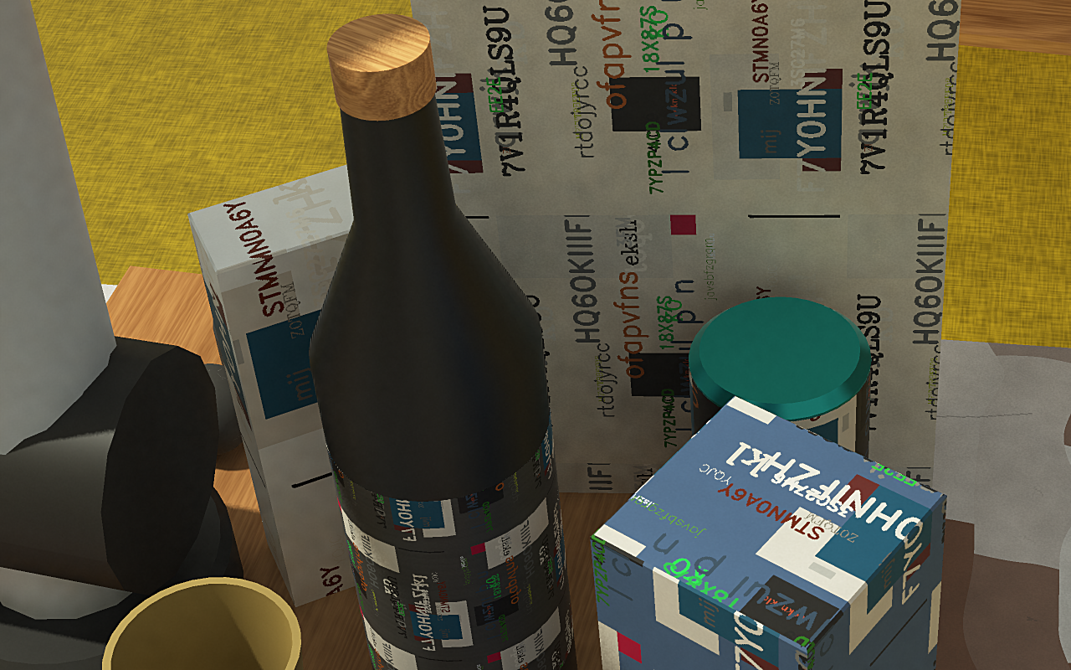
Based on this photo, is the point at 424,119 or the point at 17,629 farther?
the point at 17,629

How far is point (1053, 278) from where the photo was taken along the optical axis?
6.235ft

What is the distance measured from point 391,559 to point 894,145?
0.759 feet

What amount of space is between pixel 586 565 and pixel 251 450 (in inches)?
5.72

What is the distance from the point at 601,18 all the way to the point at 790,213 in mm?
108

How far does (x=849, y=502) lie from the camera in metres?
0.59

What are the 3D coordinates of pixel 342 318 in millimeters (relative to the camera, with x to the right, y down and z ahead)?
(-60, -5, 656)

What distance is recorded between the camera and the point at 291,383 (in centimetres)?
77.7

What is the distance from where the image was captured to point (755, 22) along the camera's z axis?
2.368 ft

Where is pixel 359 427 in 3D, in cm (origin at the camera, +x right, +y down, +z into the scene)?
(-5.6, 2.9, 66.5)

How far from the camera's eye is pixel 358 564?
723 millimetres

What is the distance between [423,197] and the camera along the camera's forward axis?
62.9 cm

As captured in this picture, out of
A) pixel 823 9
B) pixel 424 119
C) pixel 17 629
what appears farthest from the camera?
pixel 17 629

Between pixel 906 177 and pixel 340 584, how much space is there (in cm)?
28.0

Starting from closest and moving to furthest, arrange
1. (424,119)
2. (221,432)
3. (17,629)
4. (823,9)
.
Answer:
(424,119), (823,9), (17,629), (221,432)

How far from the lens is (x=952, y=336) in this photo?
1.85 metres

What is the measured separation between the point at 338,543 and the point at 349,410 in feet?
0.61

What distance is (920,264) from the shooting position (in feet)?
2.58

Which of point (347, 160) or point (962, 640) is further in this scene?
point (962, 640)

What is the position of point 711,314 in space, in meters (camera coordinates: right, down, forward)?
(0.068, -0.008, 0.812)

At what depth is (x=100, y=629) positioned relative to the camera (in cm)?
80.3

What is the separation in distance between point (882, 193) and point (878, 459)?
136mm

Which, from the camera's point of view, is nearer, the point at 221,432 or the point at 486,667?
the point at 486,667
